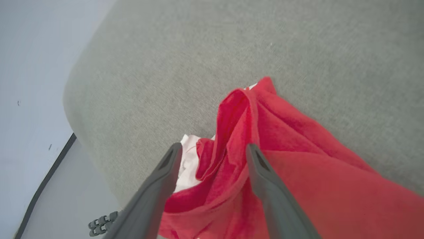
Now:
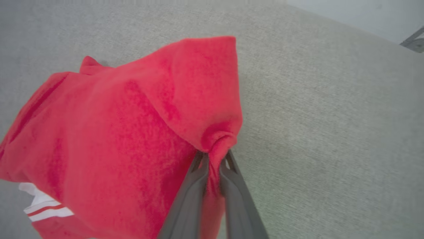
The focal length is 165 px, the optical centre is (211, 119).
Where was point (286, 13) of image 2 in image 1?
out of view
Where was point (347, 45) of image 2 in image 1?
out of view
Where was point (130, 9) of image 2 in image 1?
[374, 17]
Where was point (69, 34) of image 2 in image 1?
[280, 47]
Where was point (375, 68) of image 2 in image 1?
out of view
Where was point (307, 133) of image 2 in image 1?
out of view
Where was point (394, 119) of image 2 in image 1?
out of view
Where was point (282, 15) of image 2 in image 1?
out of view
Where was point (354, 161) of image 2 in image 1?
out of view
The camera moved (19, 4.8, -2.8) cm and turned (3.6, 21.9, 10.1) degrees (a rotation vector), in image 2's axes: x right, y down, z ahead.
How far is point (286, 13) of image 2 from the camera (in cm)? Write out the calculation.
Same point in image 1: out of view, so can't triangulate
Depth: about 23.5 cm
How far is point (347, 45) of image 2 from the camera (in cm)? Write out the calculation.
Same point in image 1: out of view, so can't triangulate
Depth: about 21.8 cm
